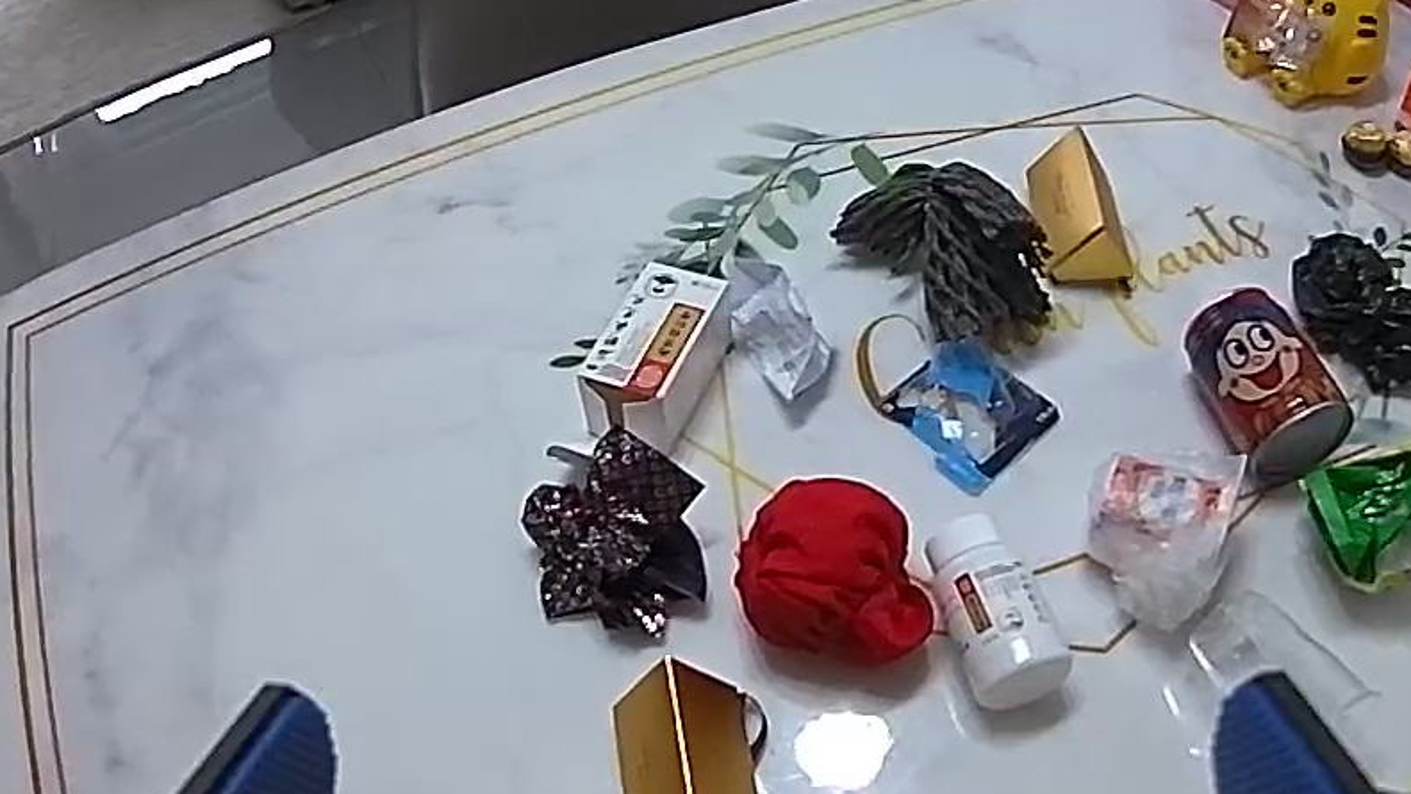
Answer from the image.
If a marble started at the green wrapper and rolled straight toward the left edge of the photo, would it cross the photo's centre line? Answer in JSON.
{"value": "yes"}

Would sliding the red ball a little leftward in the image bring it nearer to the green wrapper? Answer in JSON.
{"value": "no"}

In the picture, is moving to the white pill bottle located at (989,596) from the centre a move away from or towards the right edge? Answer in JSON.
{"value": "towards"}

